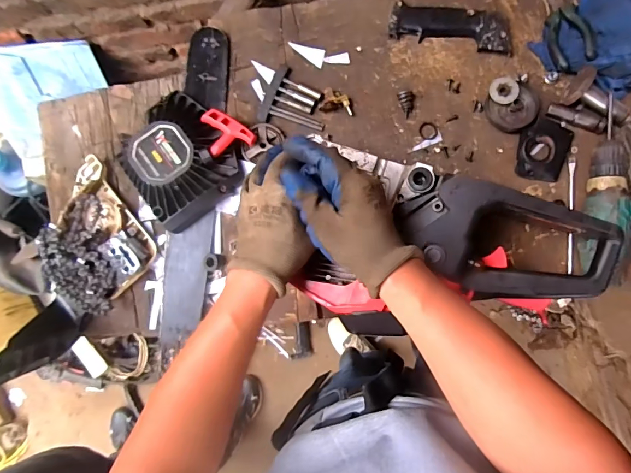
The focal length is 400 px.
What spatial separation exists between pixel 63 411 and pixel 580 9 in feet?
6.365

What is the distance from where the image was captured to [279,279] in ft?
1.327

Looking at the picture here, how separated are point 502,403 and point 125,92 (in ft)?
2.165

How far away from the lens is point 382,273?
34.7 cm

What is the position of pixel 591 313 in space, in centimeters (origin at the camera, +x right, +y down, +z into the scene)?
(89.9, 25.2, 124.6)

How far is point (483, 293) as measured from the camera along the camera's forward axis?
1.443 ft

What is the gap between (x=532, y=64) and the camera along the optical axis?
56.1cm

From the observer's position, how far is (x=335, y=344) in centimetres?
138.4

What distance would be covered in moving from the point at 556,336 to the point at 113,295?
4.335 feet

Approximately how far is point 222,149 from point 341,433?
395mm

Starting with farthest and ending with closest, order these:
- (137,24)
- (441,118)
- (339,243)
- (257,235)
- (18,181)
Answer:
(18,181), (137,24), (441,118), (257,235), (339,243)

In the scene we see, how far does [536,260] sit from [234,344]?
42.1 centimetres

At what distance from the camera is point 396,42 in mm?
588

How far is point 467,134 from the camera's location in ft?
1.860

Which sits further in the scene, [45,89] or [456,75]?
[45,89]

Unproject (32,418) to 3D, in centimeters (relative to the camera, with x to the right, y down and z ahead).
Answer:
(-104.6, 67.5, 156.9)

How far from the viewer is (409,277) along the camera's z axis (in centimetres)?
34.4

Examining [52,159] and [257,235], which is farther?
[52,159]

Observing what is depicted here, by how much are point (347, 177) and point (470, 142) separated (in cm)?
31.1

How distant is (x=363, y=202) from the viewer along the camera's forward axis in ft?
1.099

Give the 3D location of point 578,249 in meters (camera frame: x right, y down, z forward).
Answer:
(0.358, 0.018, 0.522)

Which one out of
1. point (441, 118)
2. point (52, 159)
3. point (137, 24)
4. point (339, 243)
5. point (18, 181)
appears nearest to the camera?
point (339, 243)

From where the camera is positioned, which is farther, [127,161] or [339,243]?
[127,161]
